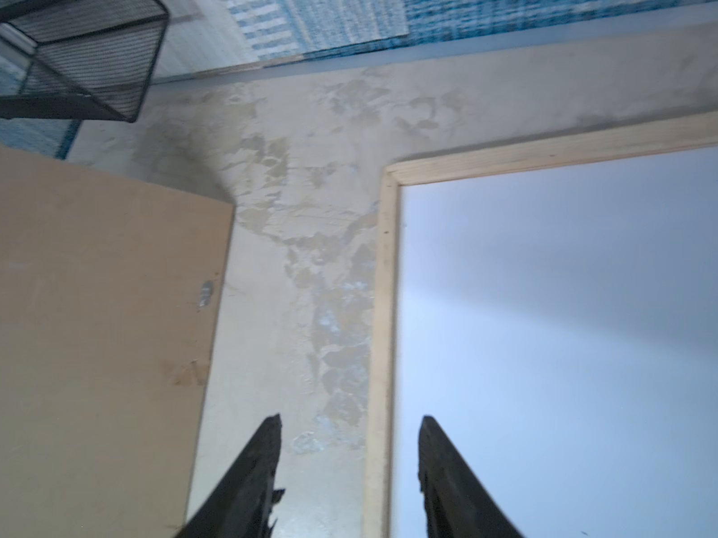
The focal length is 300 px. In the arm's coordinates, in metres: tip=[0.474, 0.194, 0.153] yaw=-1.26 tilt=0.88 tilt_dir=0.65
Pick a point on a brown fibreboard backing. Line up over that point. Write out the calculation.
Brown fibreboard backing: at (71, 258)
Going straight down, the gripper lands at: (418, 407)
Offset right in the picture: about -0.235 m
Offset up in the picture: about 0.101 m
Picture right, in the arm's axes = (cos(yaw), sin(yaw)) = (cos(-1.26), sin(-1.26)) = (0.306, -0.952)
Picture up, in the arm's axes = (-sin(yaw), cos(yaw)) = (0.952, 0.306)
Move = offset right * picture right + offset up * picture up = -0.235 * (0.306, -0.952) + 0.101 * (0.952, 0.306) = (0.024, 0.255) m
New position = tip + move = (0.474, 0.194) + (0.024, 0.255) = (0.498, 0.449) m
Distance to move = sqrt(0.024^2 + 0.255^2) = 0.256 m
Lined up before the move (within 0.02 m)? 0.256 >= 0.02, so no
